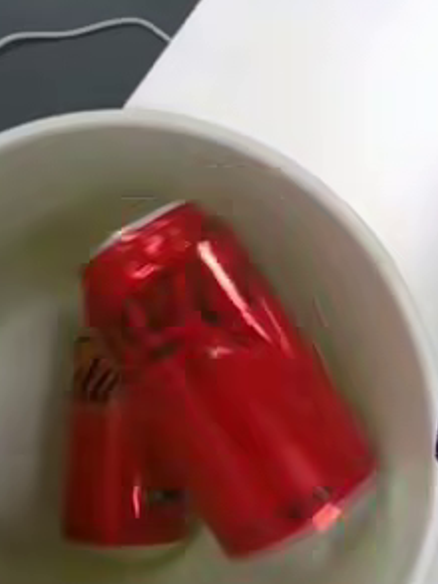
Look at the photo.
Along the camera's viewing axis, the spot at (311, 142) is 543 mm out.
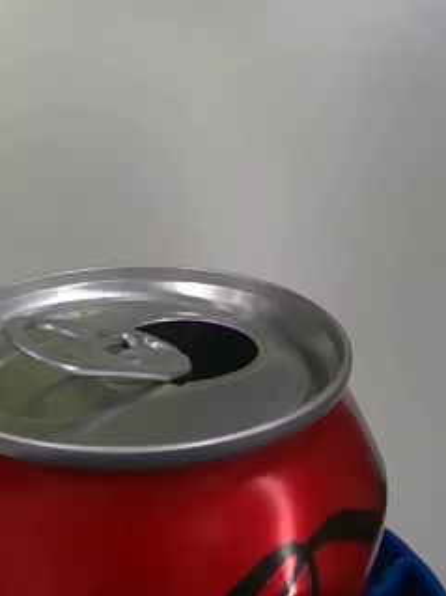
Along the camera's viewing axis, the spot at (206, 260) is 346 mm out.
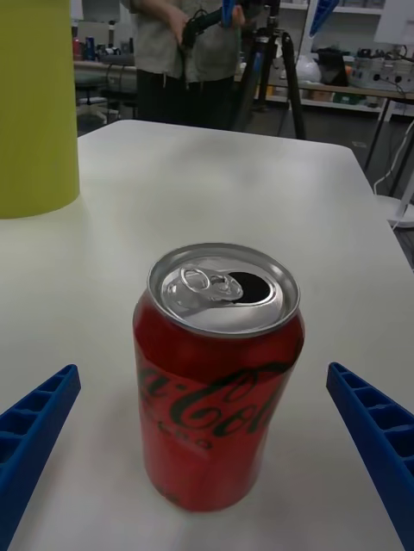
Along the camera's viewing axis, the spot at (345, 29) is 3797 mm out.
